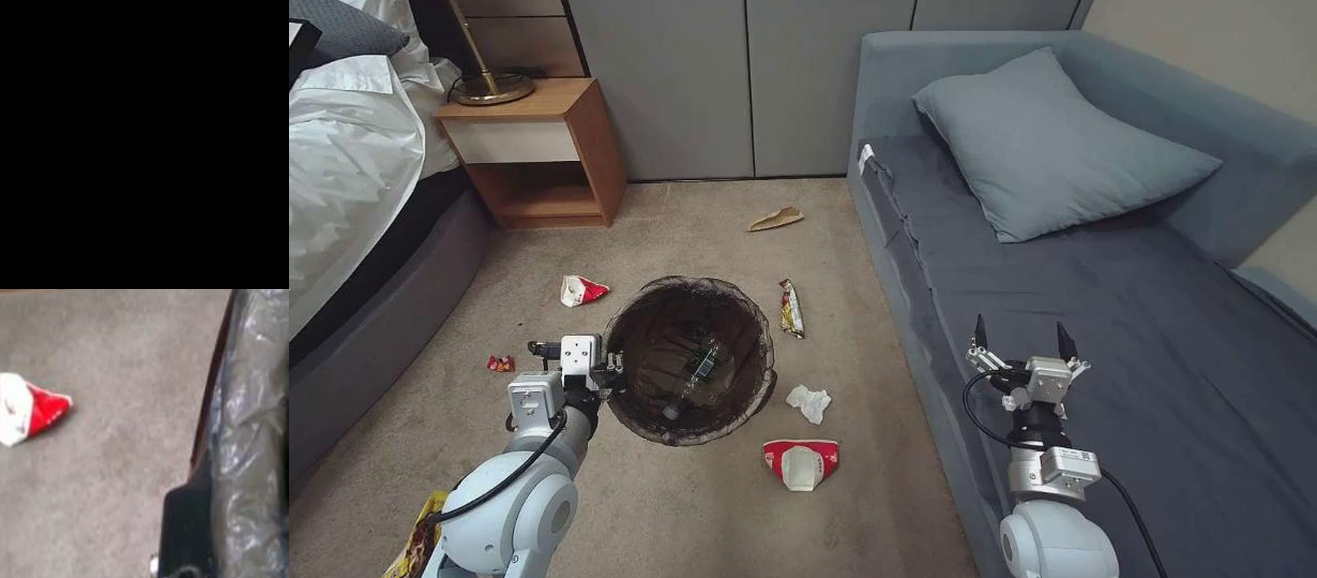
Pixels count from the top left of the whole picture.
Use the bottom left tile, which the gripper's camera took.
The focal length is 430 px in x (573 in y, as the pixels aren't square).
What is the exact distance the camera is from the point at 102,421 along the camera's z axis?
0.83 meters

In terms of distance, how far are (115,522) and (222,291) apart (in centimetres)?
53.2

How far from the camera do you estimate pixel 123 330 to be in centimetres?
99.4

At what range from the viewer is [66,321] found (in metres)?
1.06

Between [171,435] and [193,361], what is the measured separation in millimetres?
168

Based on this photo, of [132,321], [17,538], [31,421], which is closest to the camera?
[17,538]

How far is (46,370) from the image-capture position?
0.96m

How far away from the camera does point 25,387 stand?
0.84 m

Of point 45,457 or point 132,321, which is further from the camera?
point 132,321

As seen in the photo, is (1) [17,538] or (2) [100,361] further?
(2) [100,361]

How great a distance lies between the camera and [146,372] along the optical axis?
0.89 m

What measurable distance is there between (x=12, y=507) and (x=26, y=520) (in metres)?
0.04

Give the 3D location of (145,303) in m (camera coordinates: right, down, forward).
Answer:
(0.006, -0.233, 1.047)

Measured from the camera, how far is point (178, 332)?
0.95 metres

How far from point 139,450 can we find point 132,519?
111 mm

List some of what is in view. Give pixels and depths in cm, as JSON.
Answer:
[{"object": "crushed red-and-white cup", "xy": [28, 407], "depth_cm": 83.5}]

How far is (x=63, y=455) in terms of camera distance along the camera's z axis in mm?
811

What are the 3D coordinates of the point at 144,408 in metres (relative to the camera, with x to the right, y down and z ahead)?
(0.003, -0.035, 0.826)
